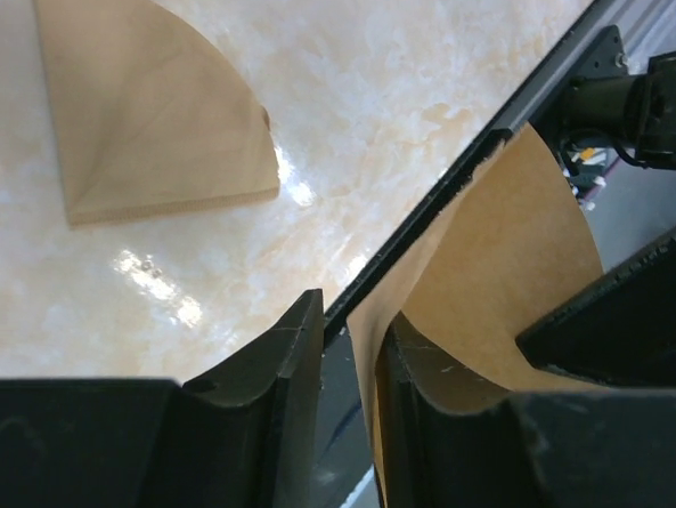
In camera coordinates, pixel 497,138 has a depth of 379mm.
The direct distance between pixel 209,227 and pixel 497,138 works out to 259mm.
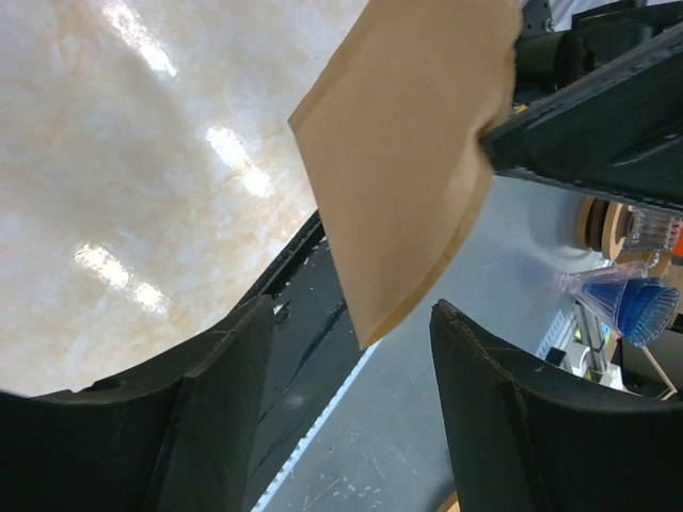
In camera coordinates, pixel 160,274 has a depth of 252mm.
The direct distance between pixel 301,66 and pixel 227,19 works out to 57mm.
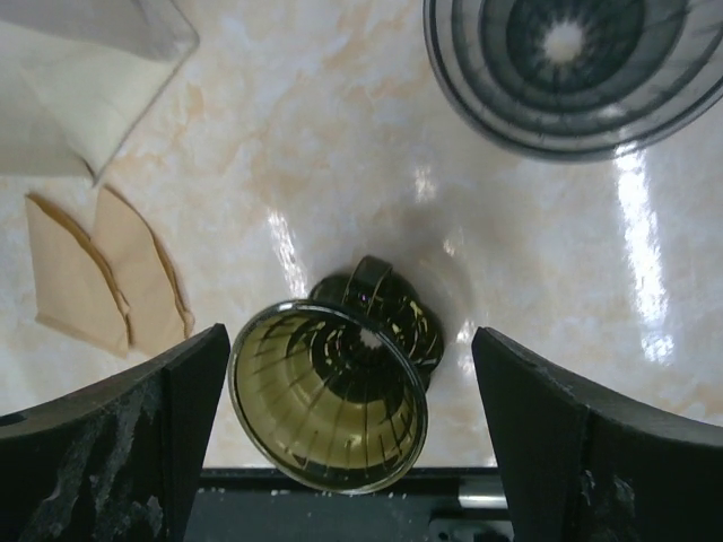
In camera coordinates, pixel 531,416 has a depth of 100mm.
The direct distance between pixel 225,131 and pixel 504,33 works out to 179mm.
